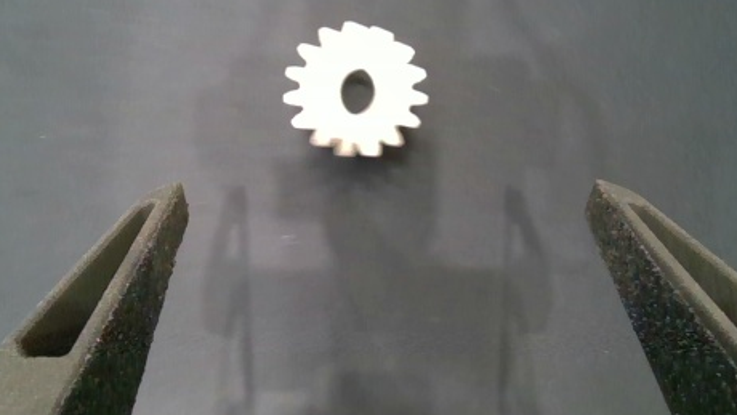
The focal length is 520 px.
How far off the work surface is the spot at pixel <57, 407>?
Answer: Its height is 12.9 centimeters.
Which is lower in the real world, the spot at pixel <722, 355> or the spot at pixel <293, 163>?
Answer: It's the spot at pixel <293, 163>.
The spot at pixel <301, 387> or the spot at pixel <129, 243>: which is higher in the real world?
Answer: It's the spot at pixel <129, 243>.
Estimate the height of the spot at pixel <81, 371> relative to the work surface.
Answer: Its height is 12.3 centimeters.
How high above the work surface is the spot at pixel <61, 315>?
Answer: It's 11.1 centimeters up.
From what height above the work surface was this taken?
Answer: It's 19.5 centimeters up.
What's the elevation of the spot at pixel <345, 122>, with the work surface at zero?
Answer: Its height is 2.4 centimeters.
